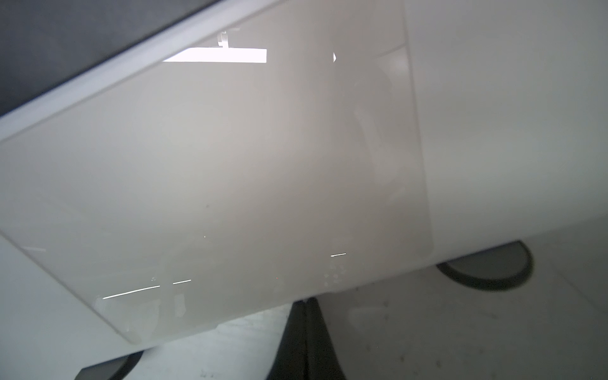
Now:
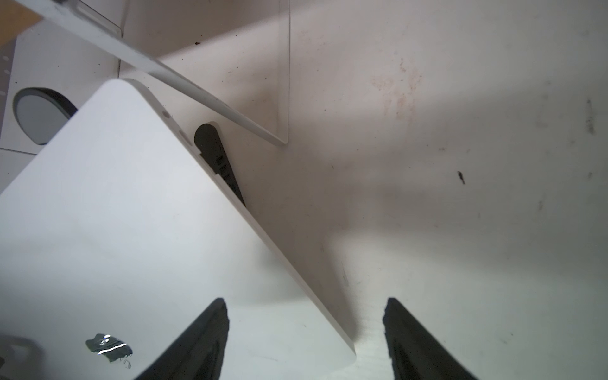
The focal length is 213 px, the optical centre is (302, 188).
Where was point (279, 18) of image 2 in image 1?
out of view
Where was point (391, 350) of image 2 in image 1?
on the gripper
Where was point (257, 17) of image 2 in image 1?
out of view
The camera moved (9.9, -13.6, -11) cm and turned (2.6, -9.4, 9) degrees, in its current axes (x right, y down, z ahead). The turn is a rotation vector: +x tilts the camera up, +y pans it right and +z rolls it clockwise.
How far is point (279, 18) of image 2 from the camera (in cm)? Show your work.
Same point in image 1: out of view, so can't triangulate
Depth by eye: about 22.7 cm
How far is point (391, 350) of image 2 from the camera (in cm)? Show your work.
Same point in image 1: it moves with the camera, so can't triangulate
Depth by eye: about 8.8 cm
